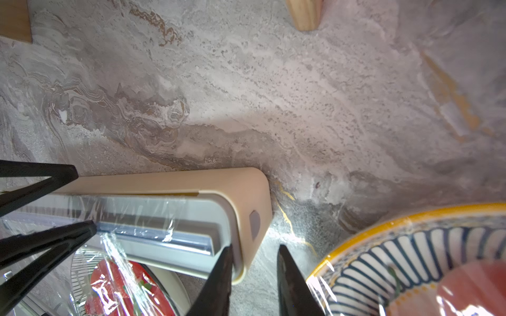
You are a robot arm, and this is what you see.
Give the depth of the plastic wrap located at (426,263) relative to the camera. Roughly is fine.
approx. 0.11 m

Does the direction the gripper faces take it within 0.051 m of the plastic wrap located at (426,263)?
no

